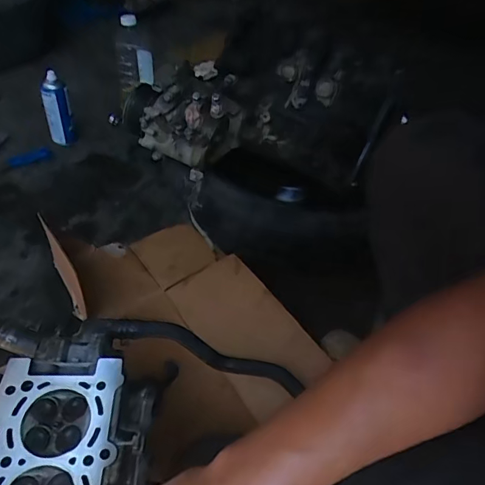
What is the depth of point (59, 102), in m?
1.11
